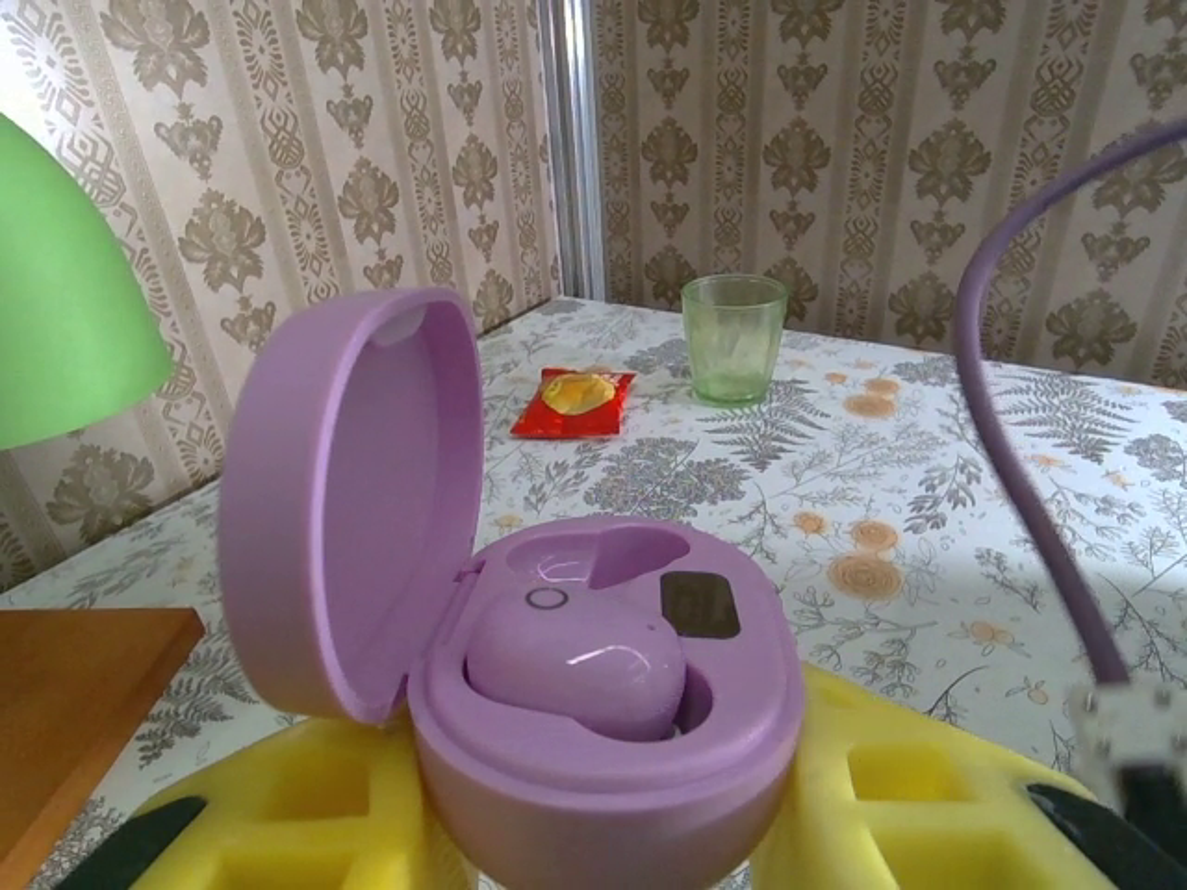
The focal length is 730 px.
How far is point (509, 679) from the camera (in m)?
0.064
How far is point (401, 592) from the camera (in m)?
0.090
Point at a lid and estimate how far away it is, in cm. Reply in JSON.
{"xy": [353, 477], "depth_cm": 7.7}
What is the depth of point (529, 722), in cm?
6.1
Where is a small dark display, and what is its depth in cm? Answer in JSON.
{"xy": [694, 597], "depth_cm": 8.3}
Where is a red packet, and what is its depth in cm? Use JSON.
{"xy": [575, 403], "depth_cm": 58.2}
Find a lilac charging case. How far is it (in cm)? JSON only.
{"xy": [357, 583], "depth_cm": 7.8}
